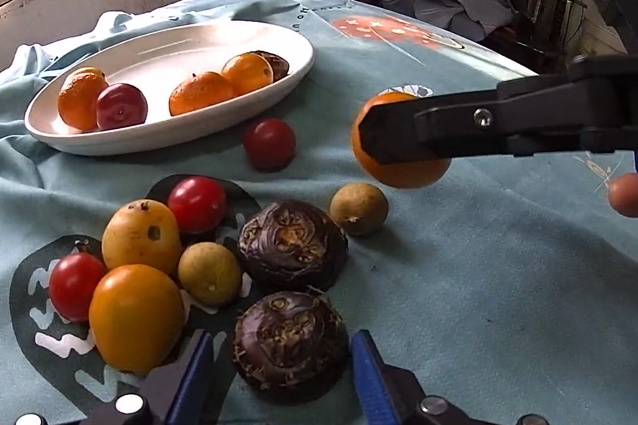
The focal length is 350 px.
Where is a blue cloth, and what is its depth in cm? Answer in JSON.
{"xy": [502, 283], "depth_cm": 14.8}
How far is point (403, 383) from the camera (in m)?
0.09
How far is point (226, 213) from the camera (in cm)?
18.2
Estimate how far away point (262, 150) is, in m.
0.20
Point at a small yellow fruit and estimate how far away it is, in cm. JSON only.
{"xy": [208, 267], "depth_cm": 14.0}
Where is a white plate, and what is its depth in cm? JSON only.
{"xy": [154, 61], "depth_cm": 32.9}
